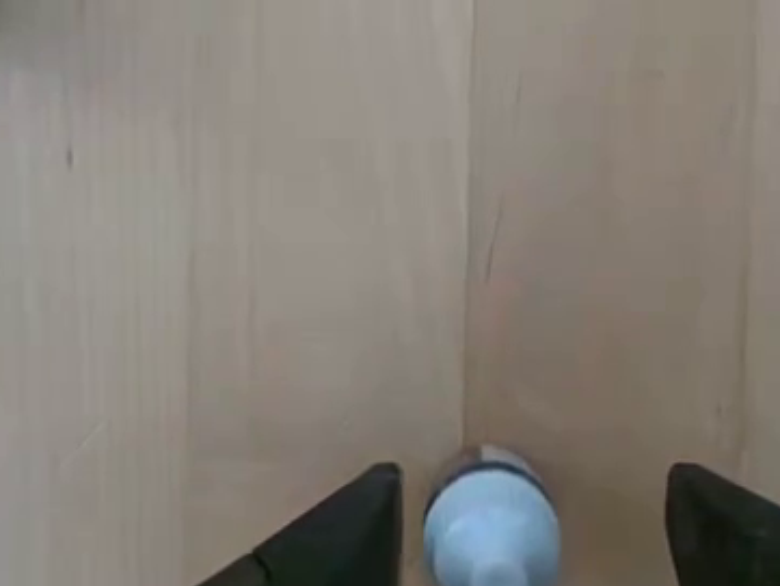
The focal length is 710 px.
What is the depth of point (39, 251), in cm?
11.8
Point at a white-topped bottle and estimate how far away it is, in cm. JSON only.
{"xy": [489, 520], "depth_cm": 8.5}
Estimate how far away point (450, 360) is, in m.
0.12
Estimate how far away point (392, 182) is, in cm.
11.8
